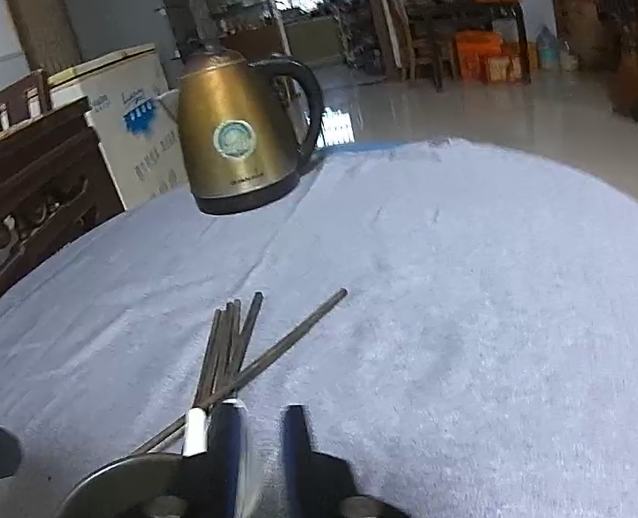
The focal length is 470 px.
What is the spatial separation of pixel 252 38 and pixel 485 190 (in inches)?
169.46

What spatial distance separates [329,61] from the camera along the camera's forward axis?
4.838 metres

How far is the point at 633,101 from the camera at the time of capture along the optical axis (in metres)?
2.517

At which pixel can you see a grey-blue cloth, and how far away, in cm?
(515,368), 30.5 cm

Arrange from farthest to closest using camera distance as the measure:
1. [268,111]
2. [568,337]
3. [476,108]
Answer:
[476,108] → [268,111] → [568,337]

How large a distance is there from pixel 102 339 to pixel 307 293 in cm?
21.1

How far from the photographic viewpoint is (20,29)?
202.3 cm

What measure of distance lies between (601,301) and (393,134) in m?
2.665

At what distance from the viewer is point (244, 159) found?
601 mm

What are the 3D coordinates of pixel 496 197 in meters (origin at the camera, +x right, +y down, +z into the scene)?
(0.215, -0.075, 0.531)

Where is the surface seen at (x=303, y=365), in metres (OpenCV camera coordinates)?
(-0.011, 0.081, 0.351)

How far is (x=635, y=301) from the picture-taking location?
13.05 inches

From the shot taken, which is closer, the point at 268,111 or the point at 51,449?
the point at 51,449

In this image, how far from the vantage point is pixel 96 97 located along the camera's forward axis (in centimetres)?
166.2

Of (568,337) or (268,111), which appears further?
(268,111)

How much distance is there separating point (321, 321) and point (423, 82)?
4237mm

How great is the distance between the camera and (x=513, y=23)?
12.286 feet

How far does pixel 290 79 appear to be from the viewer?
0.654 metres
